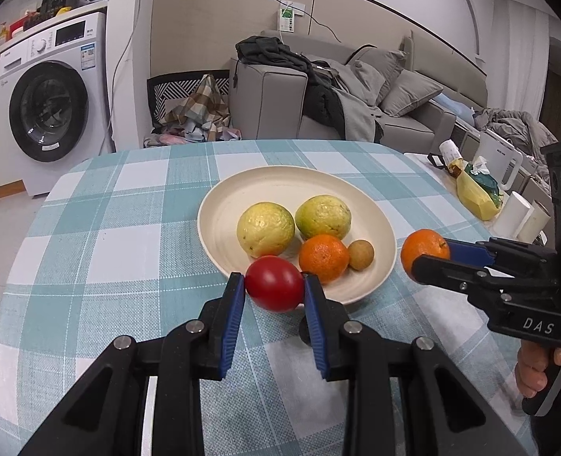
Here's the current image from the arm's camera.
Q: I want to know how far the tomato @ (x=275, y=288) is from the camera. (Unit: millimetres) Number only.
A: 117
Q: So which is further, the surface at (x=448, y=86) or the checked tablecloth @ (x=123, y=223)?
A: surface at (x=448, y=86)
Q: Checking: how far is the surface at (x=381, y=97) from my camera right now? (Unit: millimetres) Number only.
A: 1178
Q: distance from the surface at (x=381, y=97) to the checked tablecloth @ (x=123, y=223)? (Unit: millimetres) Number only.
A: 1432
